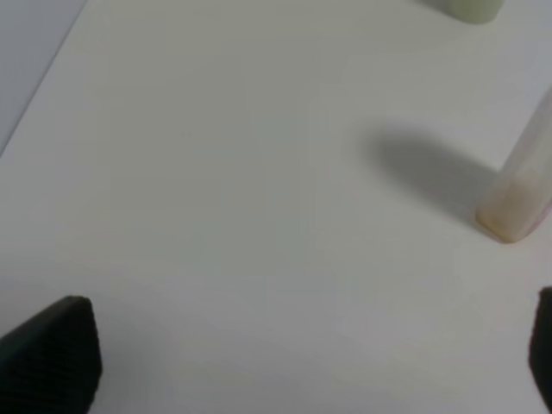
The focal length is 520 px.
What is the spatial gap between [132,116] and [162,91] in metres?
0.040

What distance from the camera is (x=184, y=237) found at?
36.7 centimetres

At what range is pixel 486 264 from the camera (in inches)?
14.07

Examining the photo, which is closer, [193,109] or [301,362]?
[301,362]

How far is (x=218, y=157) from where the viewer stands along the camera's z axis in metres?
0.419

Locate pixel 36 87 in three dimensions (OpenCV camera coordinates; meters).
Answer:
(-0.209, -0.102, 0.465)

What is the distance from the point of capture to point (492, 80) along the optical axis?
0.487m

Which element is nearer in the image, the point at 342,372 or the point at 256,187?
the point at 342,372

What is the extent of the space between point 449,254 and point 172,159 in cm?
22.0

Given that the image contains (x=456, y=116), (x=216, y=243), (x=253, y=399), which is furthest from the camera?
(x=456, y=116)

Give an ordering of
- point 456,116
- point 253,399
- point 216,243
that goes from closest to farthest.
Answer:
point 253,399 → point 216,243 → point 456,116

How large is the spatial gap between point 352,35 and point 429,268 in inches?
10.84

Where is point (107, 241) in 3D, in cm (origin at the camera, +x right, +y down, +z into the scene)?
(-11.6, 2.6, 36.4)

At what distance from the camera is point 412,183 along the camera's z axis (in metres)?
0.404

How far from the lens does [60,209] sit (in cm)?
38.2

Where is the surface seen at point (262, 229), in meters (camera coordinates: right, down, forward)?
(-0.009, 0.018, 0.373)

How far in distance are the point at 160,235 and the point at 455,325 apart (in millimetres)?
203

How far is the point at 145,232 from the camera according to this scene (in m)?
0.370

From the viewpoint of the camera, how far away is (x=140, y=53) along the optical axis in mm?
503

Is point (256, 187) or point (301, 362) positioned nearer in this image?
point (301, 362)

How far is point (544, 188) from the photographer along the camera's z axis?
32.7cm

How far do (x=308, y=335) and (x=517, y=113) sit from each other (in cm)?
28.2

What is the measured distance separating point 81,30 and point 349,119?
11.08 inches
